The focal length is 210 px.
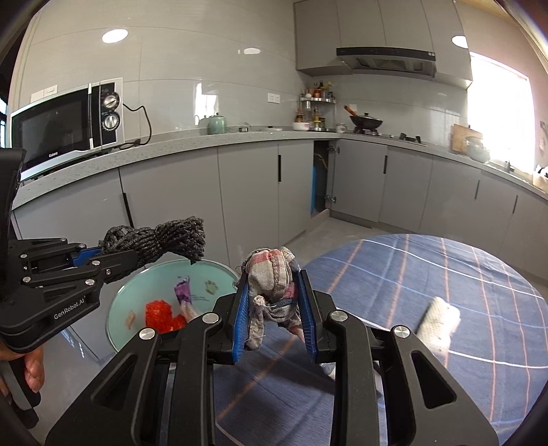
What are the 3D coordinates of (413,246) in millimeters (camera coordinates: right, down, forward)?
(278, 41, 344)

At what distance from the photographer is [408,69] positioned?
1.271 metres

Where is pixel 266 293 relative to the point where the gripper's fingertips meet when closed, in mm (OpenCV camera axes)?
(-4, 0, -20)

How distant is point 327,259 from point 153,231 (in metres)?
0.250

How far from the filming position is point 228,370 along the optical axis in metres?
0.158

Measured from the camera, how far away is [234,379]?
5.88 inches

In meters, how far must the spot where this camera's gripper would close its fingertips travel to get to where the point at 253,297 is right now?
0.024

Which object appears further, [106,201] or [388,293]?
[106,201]

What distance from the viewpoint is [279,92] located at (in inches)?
67.30

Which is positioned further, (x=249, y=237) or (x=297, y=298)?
(x=249, y=237)

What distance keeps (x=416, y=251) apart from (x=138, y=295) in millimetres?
512

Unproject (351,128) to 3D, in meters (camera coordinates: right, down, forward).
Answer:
(0.797, -0.959, 1.832)

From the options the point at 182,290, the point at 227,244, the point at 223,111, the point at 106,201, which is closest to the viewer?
the point at 182,290

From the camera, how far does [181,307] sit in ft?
1.102

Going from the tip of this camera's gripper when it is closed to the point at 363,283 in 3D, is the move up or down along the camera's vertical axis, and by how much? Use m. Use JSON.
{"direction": "down", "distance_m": 0.045}

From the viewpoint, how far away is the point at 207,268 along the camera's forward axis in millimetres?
355

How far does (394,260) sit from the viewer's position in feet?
1.021

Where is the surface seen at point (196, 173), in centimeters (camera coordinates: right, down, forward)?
(-27.5, -19.2, 73.2)

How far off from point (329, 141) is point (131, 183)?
1.577 meters

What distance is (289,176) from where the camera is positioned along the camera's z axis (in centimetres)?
122.0

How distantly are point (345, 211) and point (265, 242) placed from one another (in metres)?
0.965

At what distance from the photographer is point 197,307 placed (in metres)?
0.387

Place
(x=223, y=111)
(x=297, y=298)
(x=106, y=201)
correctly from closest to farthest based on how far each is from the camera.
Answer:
(x=297, y=298)
(x=106, y=201)
(x=223, y=111)

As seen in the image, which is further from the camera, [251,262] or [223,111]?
[223,111]

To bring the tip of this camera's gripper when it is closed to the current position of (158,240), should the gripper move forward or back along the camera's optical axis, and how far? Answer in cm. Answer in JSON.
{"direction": "forward", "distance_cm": 4.8}

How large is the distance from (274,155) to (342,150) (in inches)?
34.10

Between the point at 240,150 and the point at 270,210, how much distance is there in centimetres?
40.2
